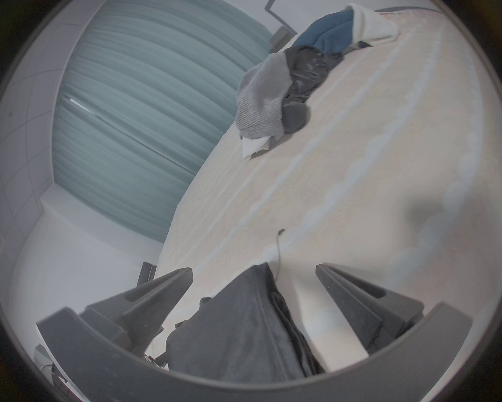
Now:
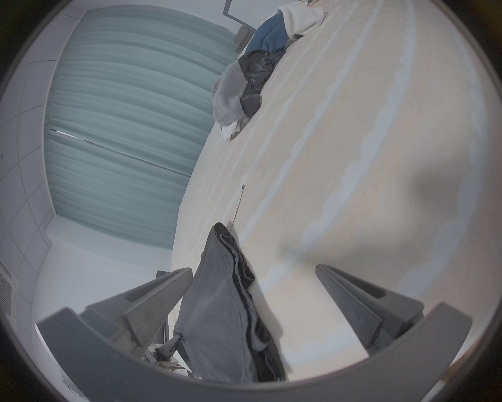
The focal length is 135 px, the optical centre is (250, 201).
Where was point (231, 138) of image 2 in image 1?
[253, 156]
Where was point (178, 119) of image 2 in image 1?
[194, 111]
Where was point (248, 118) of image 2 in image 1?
[284, 135]
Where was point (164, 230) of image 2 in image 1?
[158, 223]
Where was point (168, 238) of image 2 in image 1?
[161, 231]
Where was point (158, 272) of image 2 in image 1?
[145, 264]
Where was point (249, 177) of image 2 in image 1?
[283, 258]
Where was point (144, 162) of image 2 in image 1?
[149, 150]
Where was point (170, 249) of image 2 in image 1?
[160, 243]
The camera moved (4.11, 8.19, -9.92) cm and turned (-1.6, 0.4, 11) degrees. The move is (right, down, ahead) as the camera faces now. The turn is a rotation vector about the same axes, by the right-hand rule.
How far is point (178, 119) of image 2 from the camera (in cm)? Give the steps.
Same point in image 1: (194, 111)
Lens distortion: too large to triangulate
Estimated depth ≈ 119.8 cm
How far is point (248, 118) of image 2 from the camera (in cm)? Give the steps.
Same point in image 1: (284, 135)
Lens distortion: too large to triangulate
Estimated depth ≈ 31.6 cm
